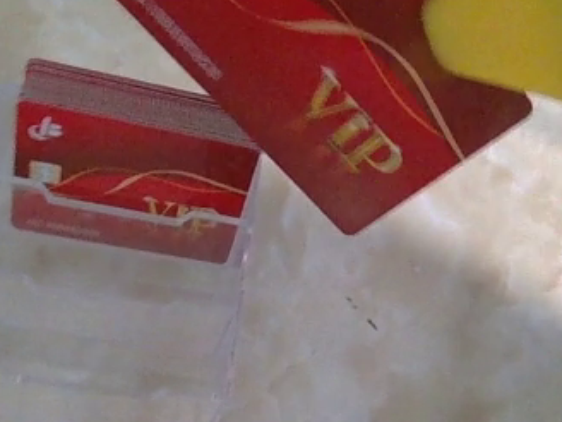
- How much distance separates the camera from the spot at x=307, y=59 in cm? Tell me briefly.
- The spot at x=307, y=59 sits about 15.4 centimetres away.
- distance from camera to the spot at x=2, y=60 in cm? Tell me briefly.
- I'd say 32.0 centimetres.
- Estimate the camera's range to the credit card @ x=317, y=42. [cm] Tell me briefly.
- Somewhere near 15.2 centimetres.
